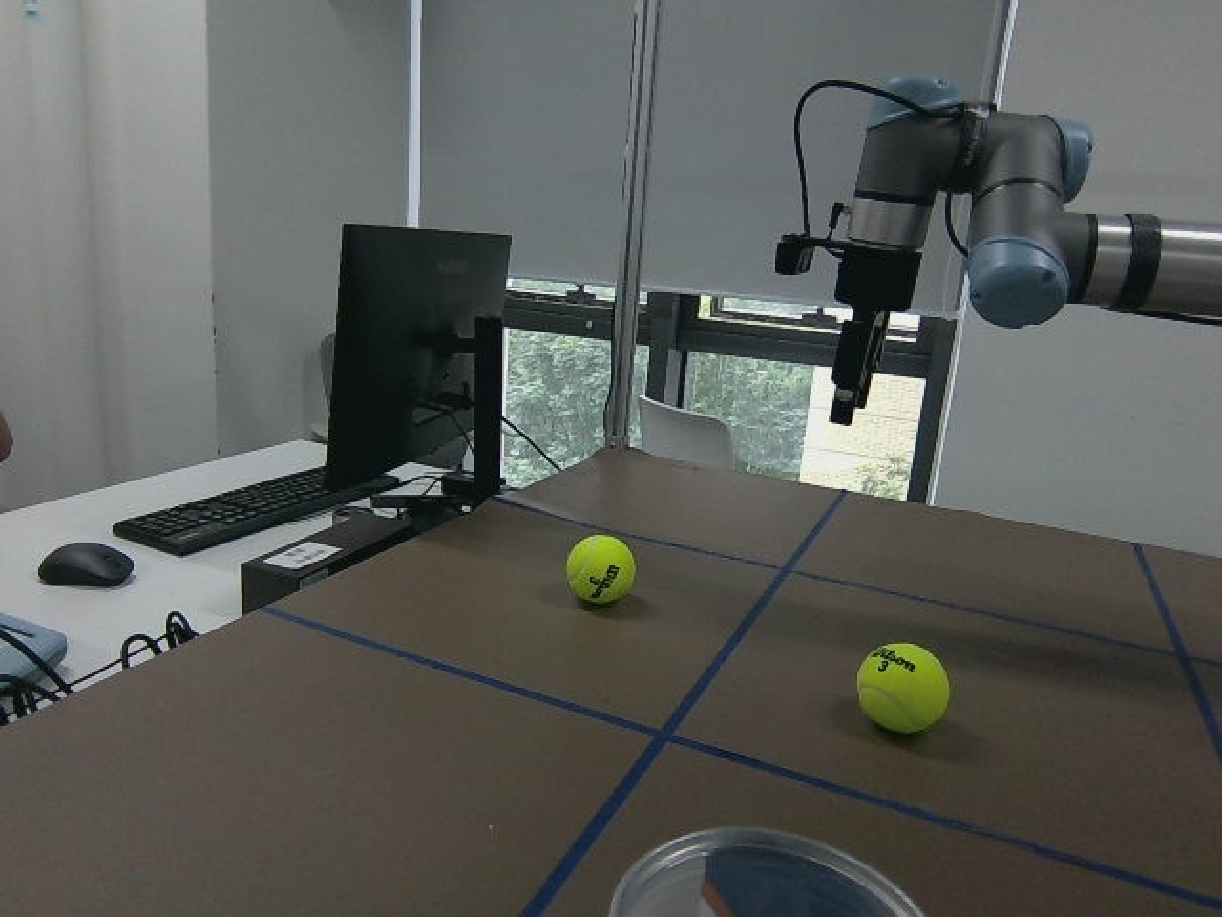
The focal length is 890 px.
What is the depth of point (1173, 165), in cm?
210.8
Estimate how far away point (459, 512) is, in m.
1.256
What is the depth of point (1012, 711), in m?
0.741
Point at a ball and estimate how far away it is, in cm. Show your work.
Position in the image: (902, 677)
Edge pixels: (858, 688), (949, 688)
Size in pixels = 949 − 858 = 91 px
Actual size ≈ 6.8 cm
Distance = focal length × actual size ÷ size in pixels = 890 × 6.8 ÷ 91 = 66.5 cm
